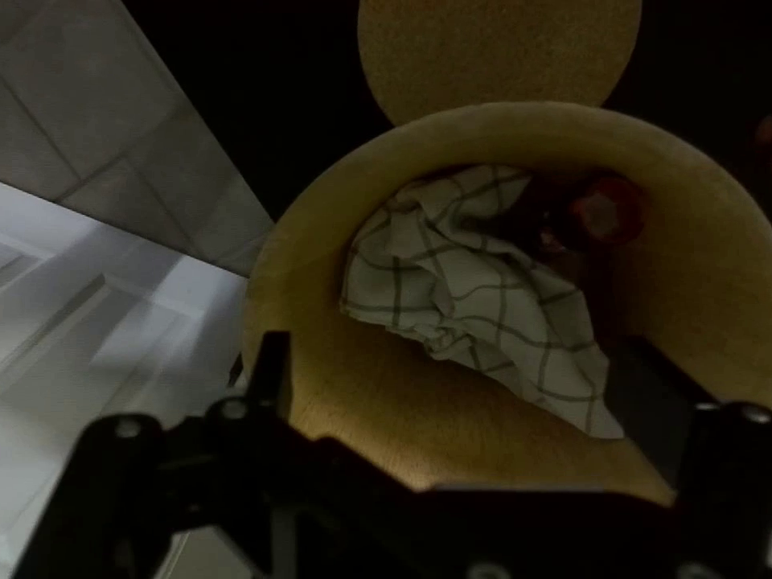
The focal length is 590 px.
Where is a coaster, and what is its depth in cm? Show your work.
Location: (498, 56)
Endpoints: (362, 63), (627, 63)
Span in pixels = 627 - 362 = 265 px
True span: about 17.8 cm
Depth = focal length * true span / span in pixels = 590 * 17.8 / 265 = 39.6 cm
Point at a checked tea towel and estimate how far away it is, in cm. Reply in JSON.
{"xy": [486, 298], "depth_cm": 38.8}
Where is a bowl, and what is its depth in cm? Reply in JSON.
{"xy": [712, 242], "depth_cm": 31.4}
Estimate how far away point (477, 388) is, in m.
0.471
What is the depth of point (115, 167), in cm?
126.3
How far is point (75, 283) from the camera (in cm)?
111.9
